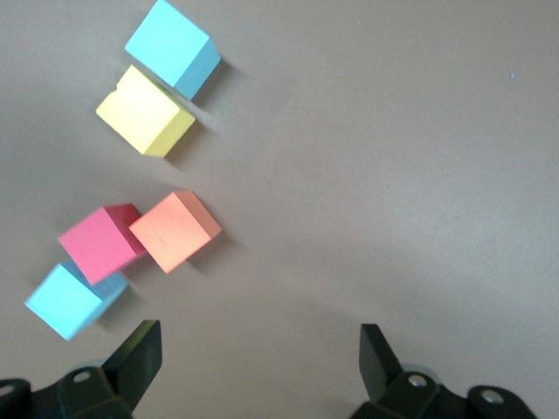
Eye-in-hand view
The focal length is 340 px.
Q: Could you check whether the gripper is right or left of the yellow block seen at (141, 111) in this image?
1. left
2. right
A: 2
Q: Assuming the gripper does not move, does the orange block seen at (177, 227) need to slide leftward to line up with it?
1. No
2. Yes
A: 1
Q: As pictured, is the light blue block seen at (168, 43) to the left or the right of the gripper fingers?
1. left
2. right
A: 1
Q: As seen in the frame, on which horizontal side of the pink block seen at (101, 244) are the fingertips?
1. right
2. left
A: 1
